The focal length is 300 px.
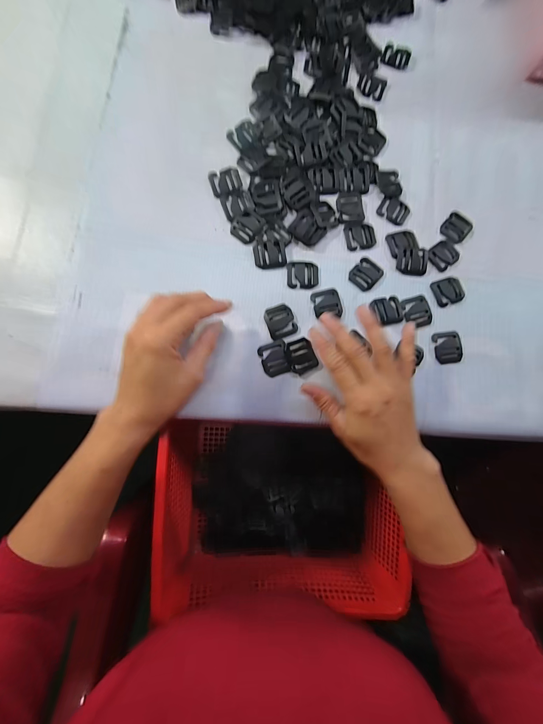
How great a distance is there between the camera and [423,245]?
342 mm

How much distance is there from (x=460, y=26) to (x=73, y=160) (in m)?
0.520

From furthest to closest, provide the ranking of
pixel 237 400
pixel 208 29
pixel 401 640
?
pixel 208 29 > pixel 401 640 > pixel 237 400

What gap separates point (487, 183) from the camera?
0.363 metres

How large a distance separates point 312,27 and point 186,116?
201 millimetres

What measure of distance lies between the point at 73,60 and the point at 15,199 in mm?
190

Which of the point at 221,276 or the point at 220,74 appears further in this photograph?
the point at 220,74

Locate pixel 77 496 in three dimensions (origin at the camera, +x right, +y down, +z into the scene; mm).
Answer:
(-155, 108, 237)

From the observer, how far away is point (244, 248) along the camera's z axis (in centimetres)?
33.0

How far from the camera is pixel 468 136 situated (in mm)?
367

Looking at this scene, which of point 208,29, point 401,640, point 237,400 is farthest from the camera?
point 208,29

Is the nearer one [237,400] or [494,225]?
[237,400]

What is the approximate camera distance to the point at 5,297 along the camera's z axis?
30.9 cm

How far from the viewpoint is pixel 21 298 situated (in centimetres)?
31.0

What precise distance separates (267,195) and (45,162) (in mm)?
251

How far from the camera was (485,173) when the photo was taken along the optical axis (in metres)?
0.364

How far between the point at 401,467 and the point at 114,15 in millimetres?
611

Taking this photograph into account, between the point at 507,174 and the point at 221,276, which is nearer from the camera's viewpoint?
the point at 221,276

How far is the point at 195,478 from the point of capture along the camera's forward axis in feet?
1.383

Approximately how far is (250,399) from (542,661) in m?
0.325

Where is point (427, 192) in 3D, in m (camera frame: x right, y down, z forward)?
(0.188, -0.204, 0.356)

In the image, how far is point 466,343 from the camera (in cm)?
32.8

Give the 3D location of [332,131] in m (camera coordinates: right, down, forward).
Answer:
(0.074, -0.278, 0.358)
